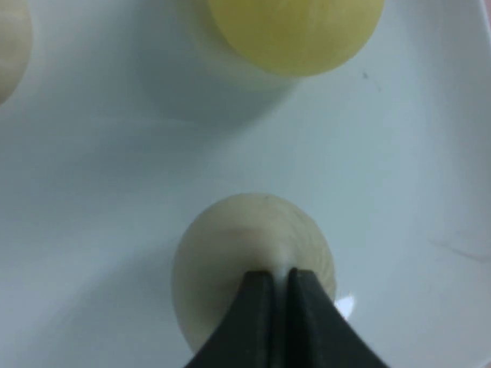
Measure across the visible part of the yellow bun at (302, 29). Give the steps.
Physical size ≈ 4.6 cm
Edge pixels: (218, 29), (375, 29)
Size in pixels = 375 - 218 = 157 px
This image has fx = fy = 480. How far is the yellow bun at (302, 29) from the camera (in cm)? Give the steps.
Distance from the camera = focal length * physical size / size in pixels = 480 * 4.6 / 157 = 14.1 cm
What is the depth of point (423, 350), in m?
0.193
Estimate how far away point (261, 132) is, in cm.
16.8
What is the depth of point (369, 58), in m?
0.180
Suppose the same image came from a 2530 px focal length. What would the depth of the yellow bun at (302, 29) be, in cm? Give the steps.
Distance from the camera = focal length * physical size / size in pixels = 2530 * 4.6 / 157 = 74.1 cm
